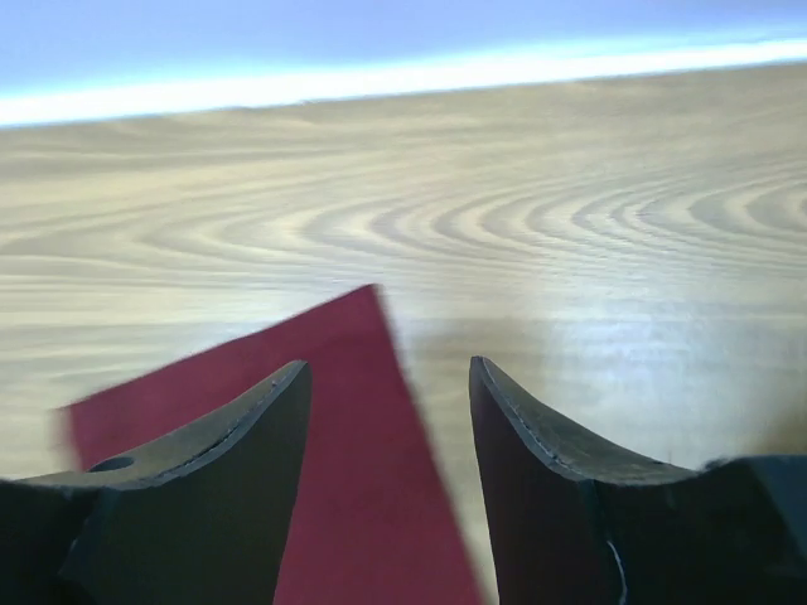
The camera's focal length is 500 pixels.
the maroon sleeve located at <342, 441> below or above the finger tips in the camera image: below
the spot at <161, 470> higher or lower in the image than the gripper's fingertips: lower
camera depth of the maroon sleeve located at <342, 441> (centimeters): 22.8
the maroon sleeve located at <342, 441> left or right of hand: left
